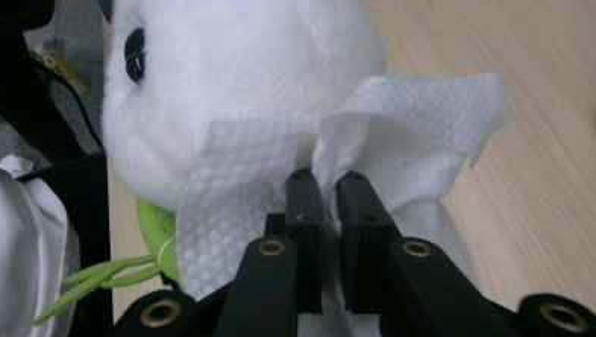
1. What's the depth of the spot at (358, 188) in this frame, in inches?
3.6
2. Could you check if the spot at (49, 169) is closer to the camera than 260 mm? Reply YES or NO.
NO
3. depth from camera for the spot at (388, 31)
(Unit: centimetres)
33.4
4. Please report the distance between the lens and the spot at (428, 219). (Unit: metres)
0.126
